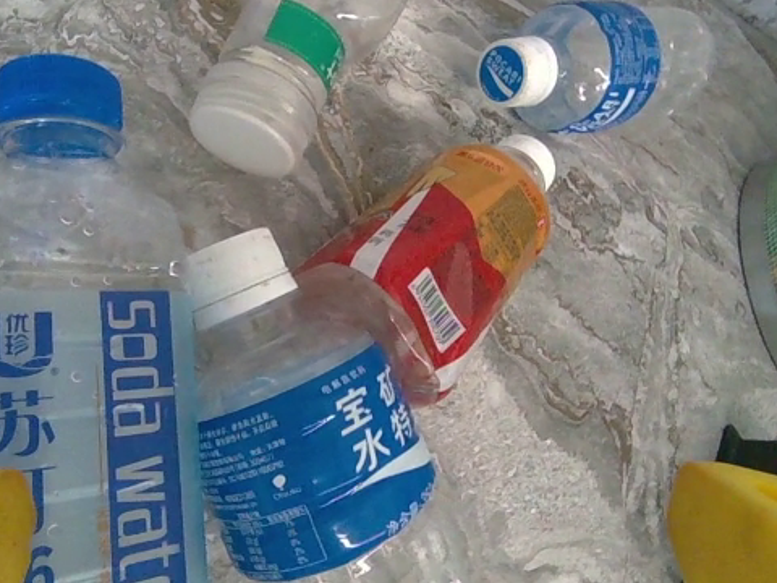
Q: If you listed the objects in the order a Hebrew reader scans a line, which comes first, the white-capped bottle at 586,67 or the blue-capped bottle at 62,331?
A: The white-capped bottle
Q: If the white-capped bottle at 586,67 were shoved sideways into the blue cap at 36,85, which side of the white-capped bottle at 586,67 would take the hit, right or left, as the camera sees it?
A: Left
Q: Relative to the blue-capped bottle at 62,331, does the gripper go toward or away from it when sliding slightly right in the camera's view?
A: Away from
